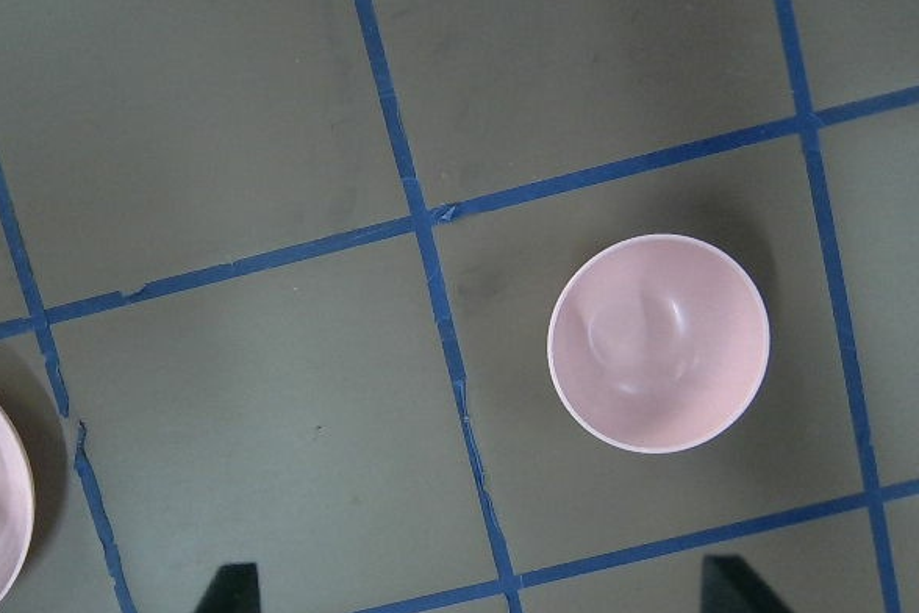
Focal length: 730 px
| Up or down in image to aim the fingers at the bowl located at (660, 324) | up |
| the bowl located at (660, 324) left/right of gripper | right |
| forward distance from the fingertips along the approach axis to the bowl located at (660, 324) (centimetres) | 28.1 |
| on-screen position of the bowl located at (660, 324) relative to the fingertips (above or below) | above |
